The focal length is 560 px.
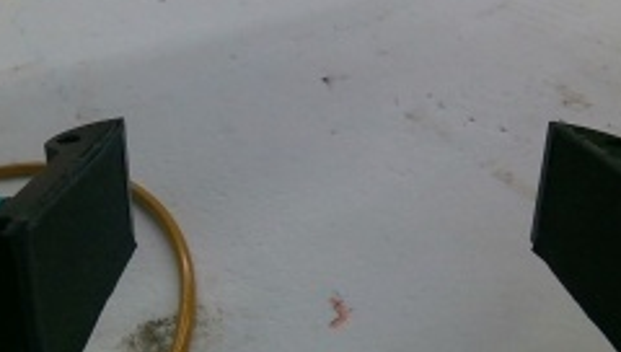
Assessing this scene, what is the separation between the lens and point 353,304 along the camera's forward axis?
7.51 inches

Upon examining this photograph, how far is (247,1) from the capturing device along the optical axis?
0.37 meters

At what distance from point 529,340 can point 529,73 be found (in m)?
0.16

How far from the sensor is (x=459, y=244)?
0.21 m

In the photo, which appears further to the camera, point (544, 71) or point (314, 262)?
point (544, 71)

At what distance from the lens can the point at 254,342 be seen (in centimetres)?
18.1

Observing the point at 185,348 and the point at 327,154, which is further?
the point at 327,154

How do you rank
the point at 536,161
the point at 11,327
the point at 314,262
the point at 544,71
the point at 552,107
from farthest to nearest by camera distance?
the point at 544,71, the point at 552,107, the point at 536,161, the point at 314,262, the point at 11,327

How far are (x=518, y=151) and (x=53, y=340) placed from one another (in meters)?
0.21

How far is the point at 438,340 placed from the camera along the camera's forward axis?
180 mm

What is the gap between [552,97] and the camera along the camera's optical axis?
275mm

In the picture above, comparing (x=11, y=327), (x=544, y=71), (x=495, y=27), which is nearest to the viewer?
(x=11, y=327)

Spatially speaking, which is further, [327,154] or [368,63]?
[368,63]

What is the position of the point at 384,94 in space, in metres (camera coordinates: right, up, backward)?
(0.036, 0.041, -0.281)

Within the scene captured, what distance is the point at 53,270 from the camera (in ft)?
0.23

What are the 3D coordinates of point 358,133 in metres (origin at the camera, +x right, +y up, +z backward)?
(0.021, 0.020, -0.258)

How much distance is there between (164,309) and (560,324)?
127 millimetres

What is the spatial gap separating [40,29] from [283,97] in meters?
0.18

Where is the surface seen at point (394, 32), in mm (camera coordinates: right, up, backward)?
(49, 85, -330)

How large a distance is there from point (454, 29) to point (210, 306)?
223 mm

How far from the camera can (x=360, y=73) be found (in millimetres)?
297

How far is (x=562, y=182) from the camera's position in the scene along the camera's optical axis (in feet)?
0.33

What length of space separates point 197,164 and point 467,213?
0.373ft
